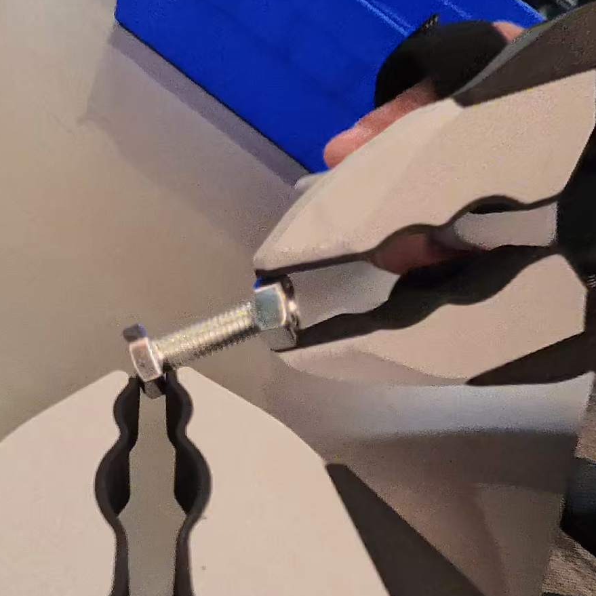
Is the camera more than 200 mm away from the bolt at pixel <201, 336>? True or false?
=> False
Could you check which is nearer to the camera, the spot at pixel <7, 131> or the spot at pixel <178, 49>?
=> spot at pixel <7, 131>
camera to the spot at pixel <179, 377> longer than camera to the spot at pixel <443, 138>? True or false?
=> False
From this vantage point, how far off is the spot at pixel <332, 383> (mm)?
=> 318
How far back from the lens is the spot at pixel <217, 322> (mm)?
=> 138
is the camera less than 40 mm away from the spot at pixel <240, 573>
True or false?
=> False
